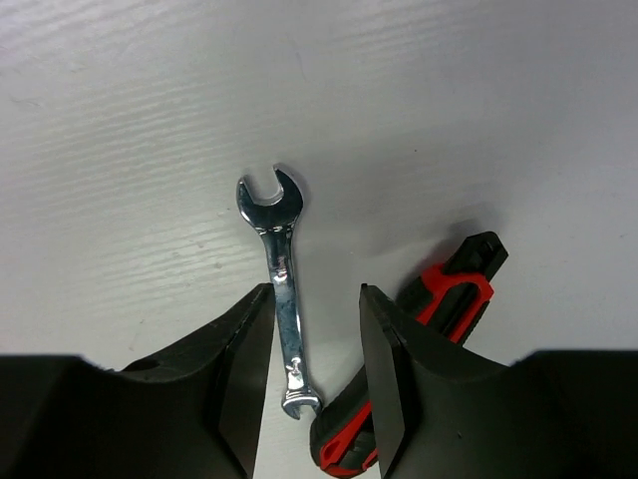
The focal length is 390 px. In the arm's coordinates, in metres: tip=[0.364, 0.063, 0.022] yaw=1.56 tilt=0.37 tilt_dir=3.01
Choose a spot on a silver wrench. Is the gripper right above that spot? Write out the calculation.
Silver wrench: pixel (273, 220)
Spot straight below the gripper: (314, 268)
Gap right in the picture ≈ -0.015 m
Gap up in the picture ≈ 0.024 m
Picture right, in the arm's axes = (cos(yaw), sin(yaw)) = (cos(1.56), sin(1.56)) = (0.011, 1.000)
Picture up, in the arm's axes = (-sin(yaw), cos(yaw)) = (-1.000, 0.011)
Move = gap right × picture right + gap up × picture up = -0.015 × (0.011, 1.000) + 0.024 × (-1.000, 0.011) = (-0.024, -0.015) m
Goal = tip + move = (0.364, 0.063) + (-0.024, -0.015) = (0.340, 0.048) m
Distance to move = √((-0.024)² + (-0.015)²) = 0.028 m
Lined up (within 0.02 m)? 0.028 ≥ 0.02, so no
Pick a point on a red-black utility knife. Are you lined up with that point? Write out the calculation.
Red-black utility knife: pixel (449, 298)
Spot straight below the gripper: (314, 268)
Gap right in the picture ≈ 0.054 m
Gap up in the picture ≈ -0.008 m
Picture right, in the arm's axes = (cos(yaw), sin(yaw)) = (cos(1.56), sin(1.56)) = (0.011, 1.000)
Picture up, in the arm's axes = (-sin(yaw), cos(yaw)) = (-1.000, 0.011)
Move = gap right × picture right + gap up × picture up = 0.054 × (0.011, 1.000) + (-0.008) × (-1.000, 0.011) = (0.009, 0.054) m
Goal = tip + move = (0.364, 0.063) + (0.009, 0.054) = (0.373, 0.117) m
Distance to move = √(0.009² + 0.054²) = 0.055 m
Lined up (within 0.02 m)? 0.055 ≥ 0.02, so no
